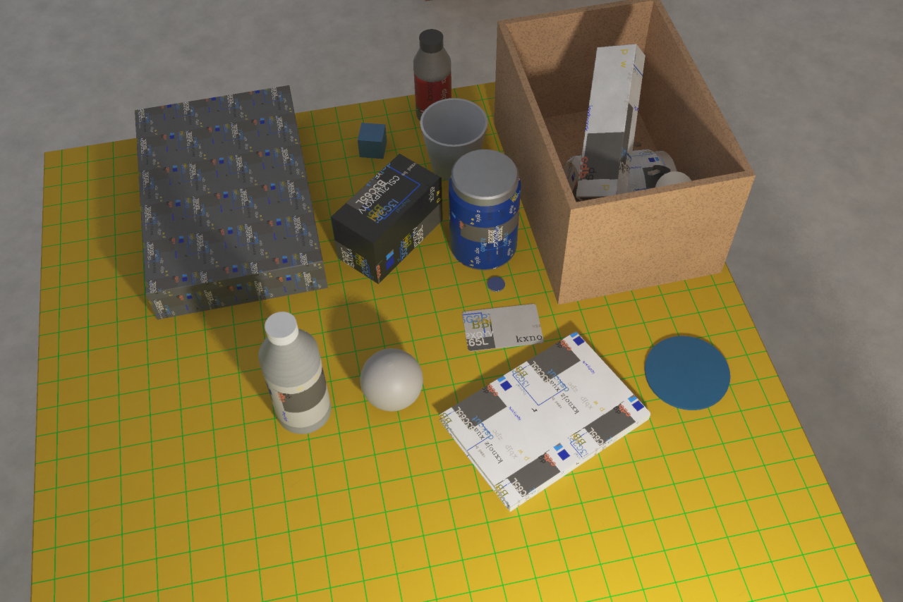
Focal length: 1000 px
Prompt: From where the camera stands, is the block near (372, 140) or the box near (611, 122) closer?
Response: box

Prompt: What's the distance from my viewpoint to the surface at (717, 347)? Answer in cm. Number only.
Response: 111.4

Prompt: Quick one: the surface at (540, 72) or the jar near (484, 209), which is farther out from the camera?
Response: surface at (540, 72)

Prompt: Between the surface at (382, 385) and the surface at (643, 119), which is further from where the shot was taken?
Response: surface at (643, 119)

